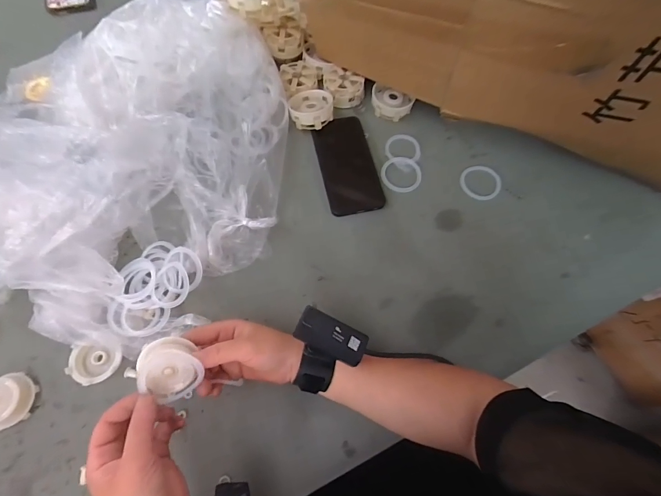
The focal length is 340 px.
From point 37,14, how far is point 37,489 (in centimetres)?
76.4

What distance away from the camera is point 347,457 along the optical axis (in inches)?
14.10

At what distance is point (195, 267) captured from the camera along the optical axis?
39.6 cm

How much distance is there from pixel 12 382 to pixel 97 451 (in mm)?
171

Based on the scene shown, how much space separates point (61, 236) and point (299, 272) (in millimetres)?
250

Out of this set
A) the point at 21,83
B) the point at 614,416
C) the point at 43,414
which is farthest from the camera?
the point at 614,416

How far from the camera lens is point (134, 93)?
17.61 inches

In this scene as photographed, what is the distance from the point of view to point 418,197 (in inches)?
18.74

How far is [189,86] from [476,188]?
440 millimetres

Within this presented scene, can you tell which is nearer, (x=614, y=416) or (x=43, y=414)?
(x=43, y=414)

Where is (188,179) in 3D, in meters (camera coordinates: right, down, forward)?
(-0.164, -0.079, 0.387)

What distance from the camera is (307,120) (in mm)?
493

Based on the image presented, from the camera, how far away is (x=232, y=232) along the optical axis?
1.375 ft

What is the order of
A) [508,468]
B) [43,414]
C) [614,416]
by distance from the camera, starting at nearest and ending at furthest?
[508,468]
[43,414]
[614,416]

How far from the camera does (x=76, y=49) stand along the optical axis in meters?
0.44

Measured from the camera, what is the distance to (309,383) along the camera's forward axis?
1.112 feet

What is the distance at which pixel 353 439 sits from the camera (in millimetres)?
367

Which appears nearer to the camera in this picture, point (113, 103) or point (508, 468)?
point (508, 468)

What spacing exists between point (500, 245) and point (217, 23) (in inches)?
22.28

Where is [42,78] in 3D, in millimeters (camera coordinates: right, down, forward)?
(-375, -221, 436)

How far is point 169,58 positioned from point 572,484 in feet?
2.01

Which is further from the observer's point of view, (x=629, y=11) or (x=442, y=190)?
(x=442, y=190)

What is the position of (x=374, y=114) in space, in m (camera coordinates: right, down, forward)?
(0.070, -0.215, 0.539)
